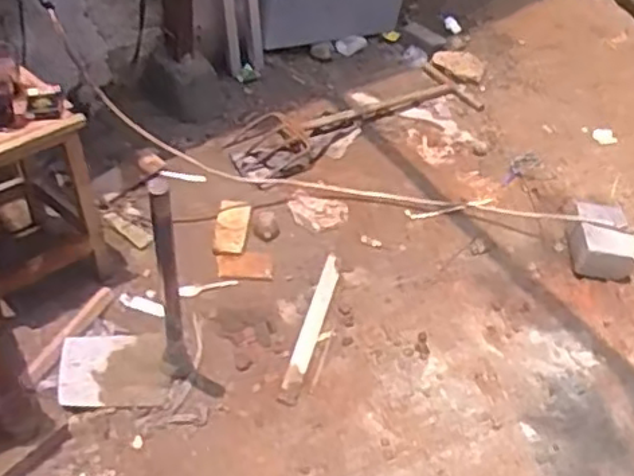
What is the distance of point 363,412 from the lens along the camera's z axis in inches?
64.89

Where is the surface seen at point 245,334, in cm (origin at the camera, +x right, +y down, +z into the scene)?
(-16.0, 21.5, 175.6)

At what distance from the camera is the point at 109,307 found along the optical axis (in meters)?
1.74

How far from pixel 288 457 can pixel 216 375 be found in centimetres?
24.1

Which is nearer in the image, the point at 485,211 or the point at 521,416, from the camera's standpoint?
the point at 521,416

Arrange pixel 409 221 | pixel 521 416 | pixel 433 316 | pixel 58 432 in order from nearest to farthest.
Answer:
pixel 58 432 → pixel 521 416 → pixel 433 316 → pixel 409 221

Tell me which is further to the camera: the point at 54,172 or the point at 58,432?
the point at 54,172

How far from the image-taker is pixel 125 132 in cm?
202.9

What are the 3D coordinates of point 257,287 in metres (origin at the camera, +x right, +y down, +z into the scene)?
(-0.141, 0.115, 1.857)

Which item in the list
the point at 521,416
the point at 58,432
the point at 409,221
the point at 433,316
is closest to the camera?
the point at 58,432

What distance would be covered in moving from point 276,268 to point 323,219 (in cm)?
19.7

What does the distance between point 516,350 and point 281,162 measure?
0.81m

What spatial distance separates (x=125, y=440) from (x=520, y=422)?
2.703 feet

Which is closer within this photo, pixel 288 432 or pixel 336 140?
pixel 288 432

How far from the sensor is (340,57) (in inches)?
98.22

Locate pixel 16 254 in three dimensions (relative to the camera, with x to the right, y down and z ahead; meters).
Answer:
(-0.725, 0.034, 1.888)

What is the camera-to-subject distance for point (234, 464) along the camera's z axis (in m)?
1.55

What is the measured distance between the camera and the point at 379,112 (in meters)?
2.31

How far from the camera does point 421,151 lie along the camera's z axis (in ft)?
7.33

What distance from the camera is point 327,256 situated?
1938 mm

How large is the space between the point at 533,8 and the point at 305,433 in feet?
5.83

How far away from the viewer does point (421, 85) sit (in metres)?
2.45

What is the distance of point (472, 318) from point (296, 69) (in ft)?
3.39
